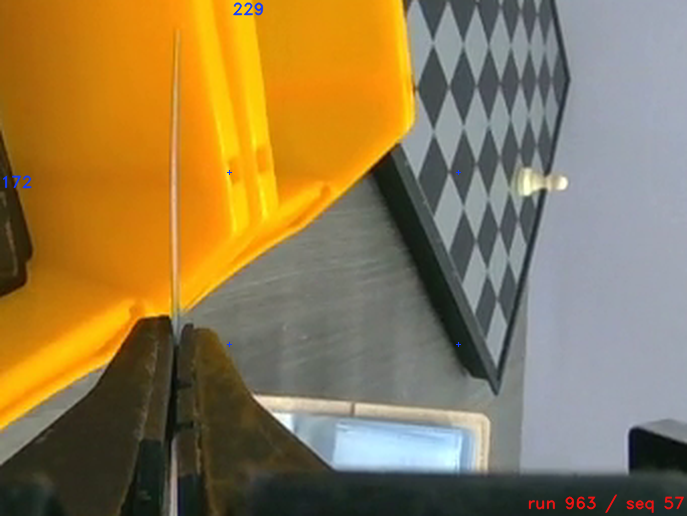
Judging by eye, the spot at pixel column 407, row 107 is 13 inches from the camera.
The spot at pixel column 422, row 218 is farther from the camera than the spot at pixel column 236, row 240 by 11 inches.
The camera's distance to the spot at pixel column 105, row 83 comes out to 9 inches.
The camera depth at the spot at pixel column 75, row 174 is 9 inches.
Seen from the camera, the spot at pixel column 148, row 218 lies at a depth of 9 inches.
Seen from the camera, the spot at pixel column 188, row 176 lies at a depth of 9 inches.
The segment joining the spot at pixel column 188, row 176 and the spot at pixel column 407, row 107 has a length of 5 inches.
